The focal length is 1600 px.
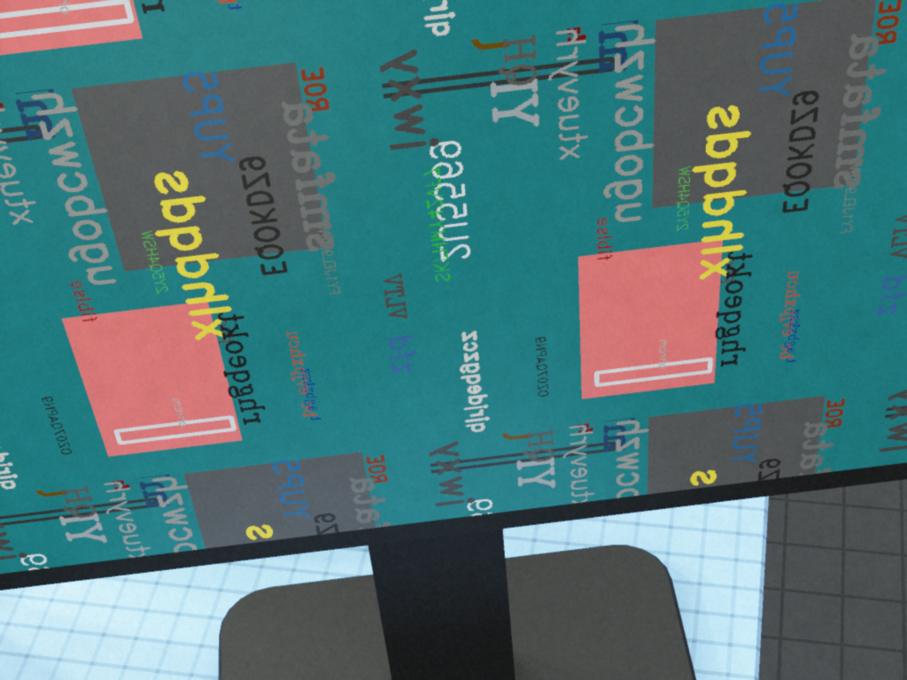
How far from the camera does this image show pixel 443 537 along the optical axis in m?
0.65

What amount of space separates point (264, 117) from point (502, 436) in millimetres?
169

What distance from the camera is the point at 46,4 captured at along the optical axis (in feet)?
1.48

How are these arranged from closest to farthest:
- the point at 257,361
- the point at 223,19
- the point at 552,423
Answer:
the point at 223,19, the point at 257,361, the point at 552,423

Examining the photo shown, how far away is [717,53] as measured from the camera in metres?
0.48

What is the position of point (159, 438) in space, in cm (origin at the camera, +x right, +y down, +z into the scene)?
(-10.6, 3.6, 57.7)

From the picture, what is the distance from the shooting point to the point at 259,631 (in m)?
0.77

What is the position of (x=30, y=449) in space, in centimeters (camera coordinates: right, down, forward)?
(-15.2, 3.9, 57.5)

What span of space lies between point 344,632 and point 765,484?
0.770 feet

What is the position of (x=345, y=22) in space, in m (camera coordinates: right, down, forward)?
(-0.031, -0.092, 0.464)

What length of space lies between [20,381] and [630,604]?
1.095 feet

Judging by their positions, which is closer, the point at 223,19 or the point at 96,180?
the point at 223,19

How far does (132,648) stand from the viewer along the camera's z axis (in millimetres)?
777

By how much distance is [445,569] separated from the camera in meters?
0.66

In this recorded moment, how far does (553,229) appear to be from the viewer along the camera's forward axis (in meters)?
0.53

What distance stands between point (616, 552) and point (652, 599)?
0.107 ft

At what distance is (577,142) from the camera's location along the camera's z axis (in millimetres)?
502

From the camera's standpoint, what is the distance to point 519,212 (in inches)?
20.47

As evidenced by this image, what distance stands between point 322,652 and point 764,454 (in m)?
0.25

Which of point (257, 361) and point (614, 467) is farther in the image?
point (614, 467)

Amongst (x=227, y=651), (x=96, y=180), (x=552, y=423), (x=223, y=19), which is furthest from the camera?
(x=227, y=651)

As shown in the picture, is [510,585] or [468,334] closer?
[468,334]

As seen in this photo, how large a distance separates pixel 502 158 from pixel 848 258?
0.13 m
